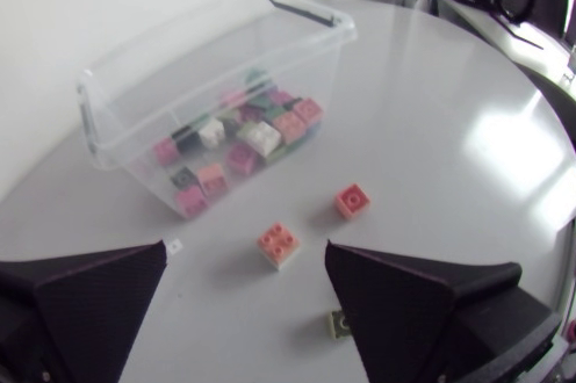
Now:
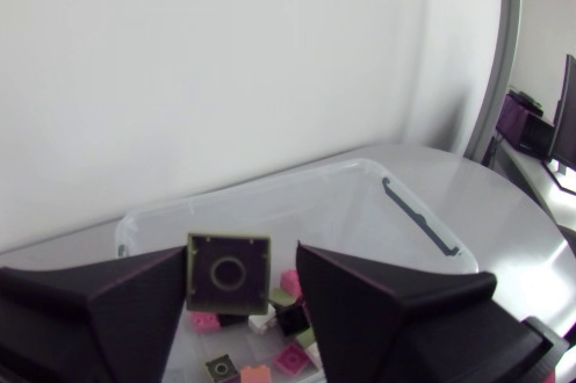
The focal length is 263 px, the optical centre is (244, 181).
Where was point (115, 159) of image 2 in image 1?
[72, 71]
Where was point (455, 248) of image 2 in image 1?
[333, 18]
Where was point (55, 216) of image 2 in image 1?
[37, 141]
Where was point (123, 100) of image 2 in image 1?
[67, 23]
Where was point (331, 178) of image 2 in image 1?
[226, 6]
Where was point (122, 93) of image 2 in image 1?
[64, 18]
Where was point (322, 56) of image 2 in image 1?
out of view
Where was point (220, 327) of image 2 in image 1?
[179, 153]
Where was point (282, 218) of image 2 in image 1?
[197, 43]
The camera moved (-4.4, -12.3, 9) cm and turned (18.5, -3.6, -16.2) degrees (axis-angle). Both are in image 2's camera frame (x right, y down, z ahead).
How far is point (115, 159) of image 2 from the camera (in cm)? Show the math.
In image 1: (72, 71)
Lens distortion: too large to triangulate
Depth ≈ 40.4 cm
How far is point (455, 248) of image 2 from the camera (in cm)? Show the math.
In image 1: (333, 18)
Lens distortion: too large to triangulate
Depth ≈ 17.9 cm
